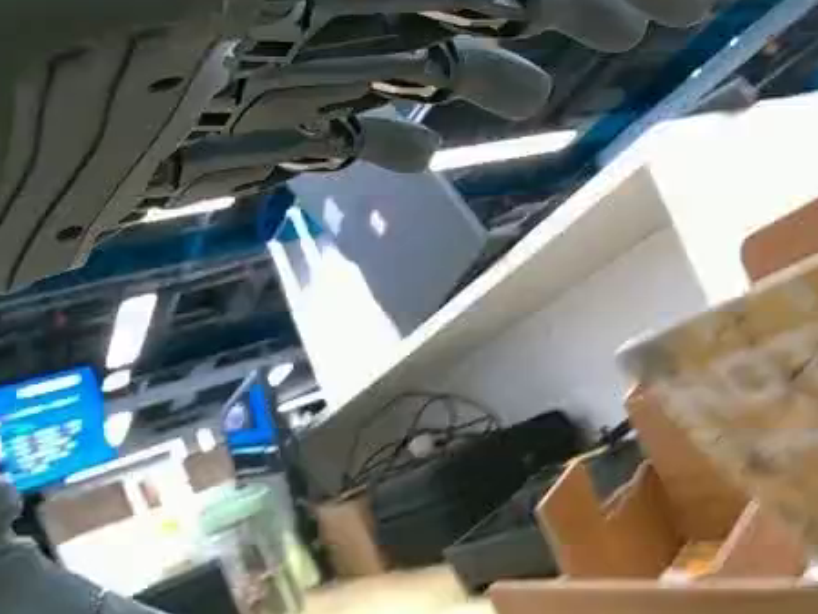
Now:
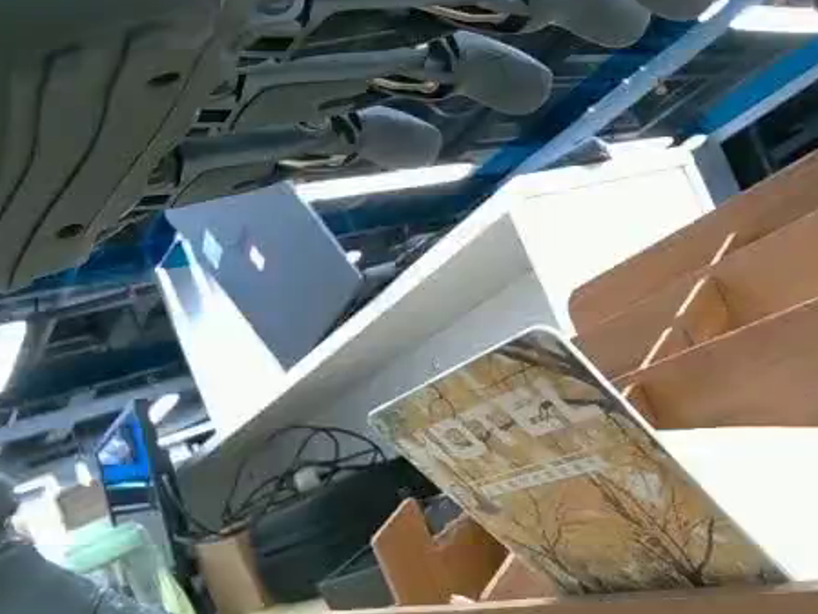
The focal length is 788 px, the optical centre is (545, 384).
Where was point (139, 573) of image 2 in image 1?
[266, 533]
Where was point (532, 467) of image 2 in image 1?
out of view
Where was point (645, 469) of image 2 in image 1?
out of view
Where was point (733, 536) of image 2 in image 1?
out of view
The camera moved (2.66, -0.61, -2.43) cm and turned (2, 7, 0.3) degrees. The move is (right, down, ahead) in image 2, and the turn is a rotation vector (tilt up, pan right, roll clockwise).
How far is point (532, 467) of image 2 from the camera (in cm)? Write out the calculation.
In image 1: out of view, so can't triangulate
Estimated depth ~ 11.8 cm
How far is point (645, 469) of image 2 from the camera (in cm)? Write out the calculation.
In image 1: out of view, so can't triangulate
Estimated depth ~ 10.4 cm
